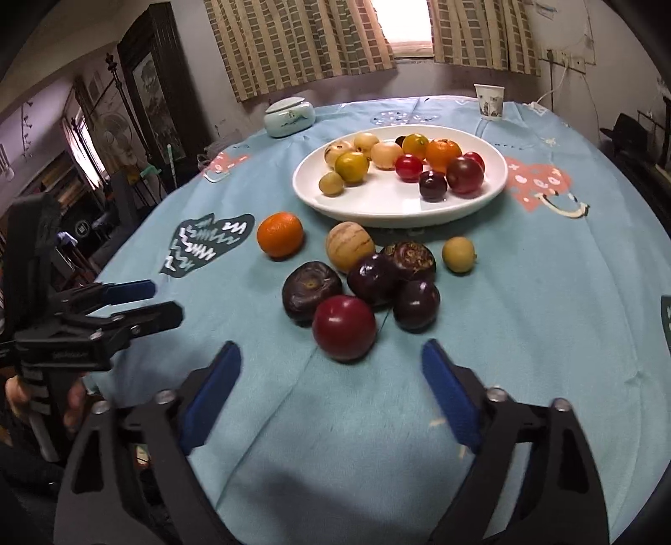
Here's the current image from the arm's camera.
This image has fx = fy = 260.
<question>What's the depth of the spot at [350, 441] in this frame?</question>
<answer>~4.7 inches</answer>
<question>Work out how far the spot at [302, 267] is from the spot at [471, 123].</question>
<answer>~18.9 inches</answer>
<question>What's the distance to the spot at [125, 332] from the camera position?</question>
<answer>~4.4 inches</answer>
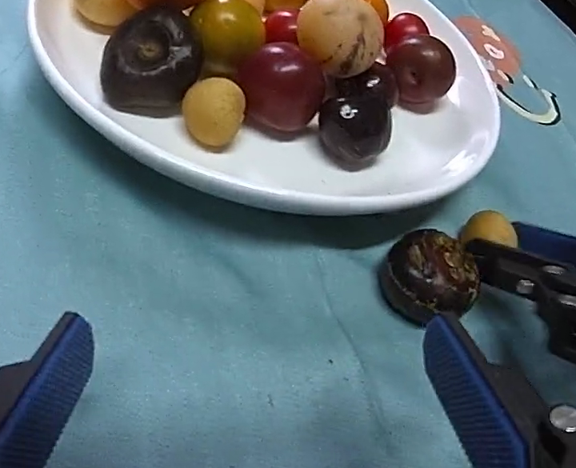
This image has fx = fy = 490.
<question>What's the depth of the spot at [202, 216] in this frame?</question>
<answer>~7.4 inches</answer>
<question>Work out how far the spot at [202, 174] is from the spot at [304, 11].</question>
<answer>~4.0 inches</answer>
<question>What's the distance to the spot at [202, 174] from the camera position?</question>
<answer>~6.2 inches</answer>
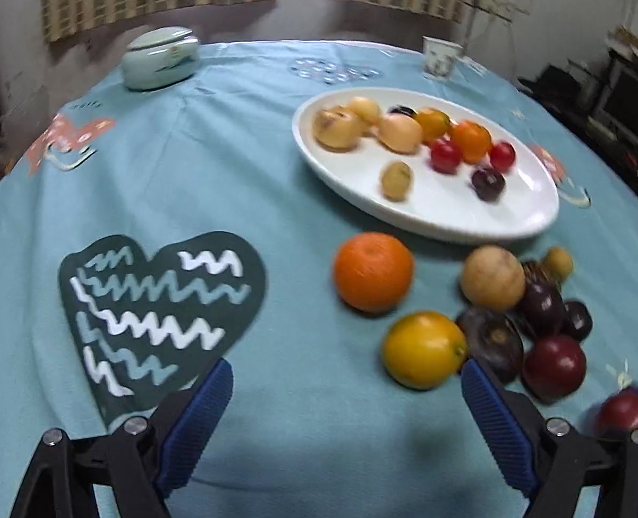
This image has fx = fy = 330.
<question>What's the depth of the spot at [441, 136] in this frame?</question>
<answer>~11.8 inches</answer>
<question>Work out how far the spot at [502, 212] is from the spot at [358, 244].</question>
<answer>~6.4 inches</answer>
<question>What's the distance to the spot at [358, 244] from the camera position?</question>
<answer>~6.9 inches</answer>
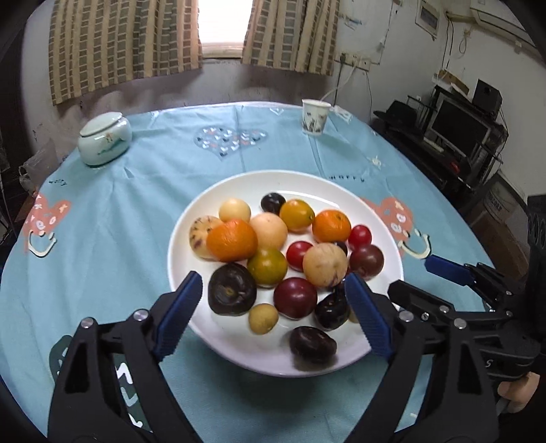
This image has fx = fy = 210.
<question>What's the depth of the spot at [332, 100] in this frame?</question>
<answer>~42.2 inches</answer>
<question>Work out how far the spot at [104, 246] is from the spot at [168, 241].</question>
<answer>~3.8 inches</answer>
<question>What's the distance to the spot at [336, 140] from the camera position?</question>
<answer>~19.0 inches</answer>
